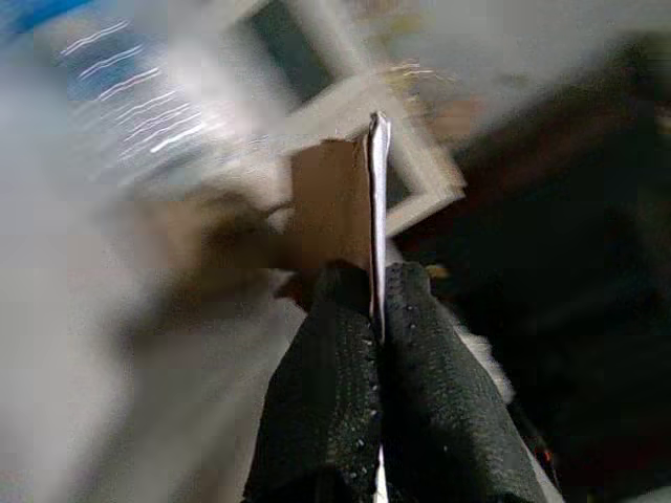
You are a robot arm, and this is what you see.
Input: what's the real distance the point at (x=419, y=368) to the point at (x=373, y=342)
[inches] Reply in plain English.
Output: As the crow flies, the point at (x=419, y=368) to the point at (x=373, y=342) is 0.3 in.
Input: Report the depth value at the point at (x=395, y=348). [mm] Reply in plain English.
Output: The point at (x=395, y=348) appears at a camera distance of 69 mm.
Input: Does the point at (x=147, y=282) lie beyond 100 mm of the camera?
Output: yes
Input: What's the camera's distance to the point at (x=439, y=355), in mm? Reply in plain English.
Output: Relative to the camera, the point at (x=439, y=355) sits at a depth of 65 mm.
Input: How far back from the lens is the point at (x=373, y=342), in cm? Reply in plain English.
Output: Looking through the camera, the point at (x=373, y=342) is about 6.9 cm away.
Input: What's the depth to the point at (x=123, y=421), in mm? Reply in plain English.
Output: The depth of the point at (x=123, y=421) is 109 mm.
